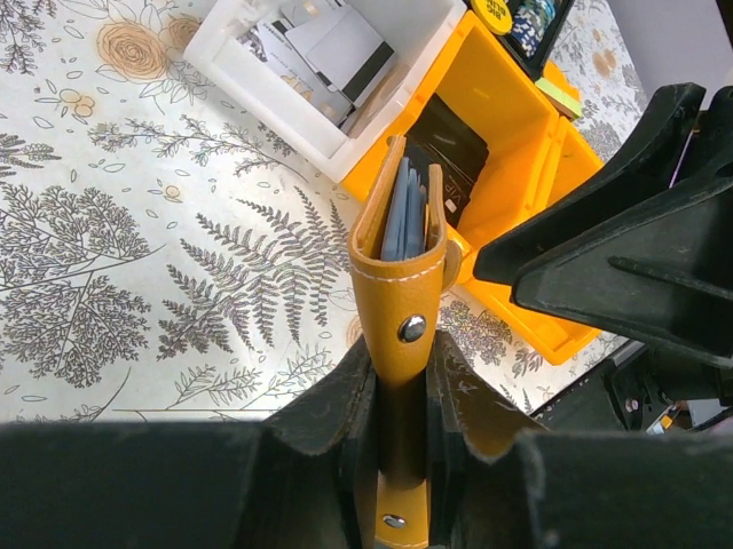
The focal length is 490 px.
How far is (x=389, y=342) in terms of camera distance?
102mm

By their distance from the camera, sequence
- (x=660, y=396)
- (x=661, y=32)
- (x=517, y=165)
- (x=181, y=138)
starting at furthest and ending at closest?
(x=661, y=32), (x=660, y=396), (x=517, y=165), (x=181, y=138)

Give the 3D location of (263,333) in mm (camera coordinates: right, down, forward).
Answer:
(-63, 37, 312)

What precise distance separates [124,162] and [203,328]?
10.6cm

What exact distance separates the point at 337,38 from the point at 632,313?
0.332 m

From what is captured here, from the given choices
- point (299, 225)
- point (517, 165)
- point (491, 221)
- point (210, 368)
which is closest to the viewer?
point (210, 368)

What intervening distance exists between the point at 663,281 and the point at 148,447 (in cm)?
17.2

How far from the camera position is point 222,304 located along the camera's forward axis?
11.97 inches

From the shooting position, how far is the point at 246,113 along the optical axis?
34.7cm

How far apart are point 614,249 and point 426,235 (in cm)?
8.4

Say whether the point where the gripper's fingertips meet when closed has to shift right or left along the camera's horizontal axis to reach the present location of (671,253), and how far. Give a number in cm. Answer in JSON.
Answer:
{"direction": "right", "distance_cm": 9.1}

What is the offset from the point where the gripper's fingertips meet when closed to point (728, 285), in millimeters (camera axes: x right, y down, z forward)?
(112, -17, 8)

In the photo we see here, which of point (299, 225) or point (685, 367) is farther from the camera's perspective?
point (685, 367)

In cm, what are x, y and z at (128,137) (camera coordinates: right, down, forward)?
(-13.8, -8.0, 30.1)

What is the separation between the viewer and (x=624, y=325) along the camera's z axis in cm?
16.1

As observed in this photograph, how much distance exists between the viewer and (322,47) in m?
0.386

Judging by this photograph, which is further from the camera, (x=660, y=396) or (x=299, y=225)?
(x=660, y=396)

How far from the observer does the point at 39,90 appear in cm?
28.3

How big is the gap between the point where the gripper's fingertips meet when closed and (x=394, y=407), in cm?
3.8

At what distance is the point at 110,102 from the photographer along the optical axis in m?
0.301

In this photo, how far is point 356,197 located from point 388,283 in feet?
0.841

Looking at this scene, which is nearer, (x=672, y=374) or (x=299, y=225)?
(x=299, y=225)

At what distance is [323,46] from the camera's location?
0.388m

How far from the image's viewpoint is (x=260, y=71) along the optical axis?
1.011 ft

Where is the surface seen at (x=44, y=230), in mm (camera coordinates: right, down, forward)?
(-164, -22, 267)

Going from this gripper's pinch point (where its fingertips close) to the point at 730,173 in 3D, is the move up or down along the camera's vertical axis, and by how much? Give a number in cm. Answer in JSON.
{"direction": "up", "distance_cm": 5.4}
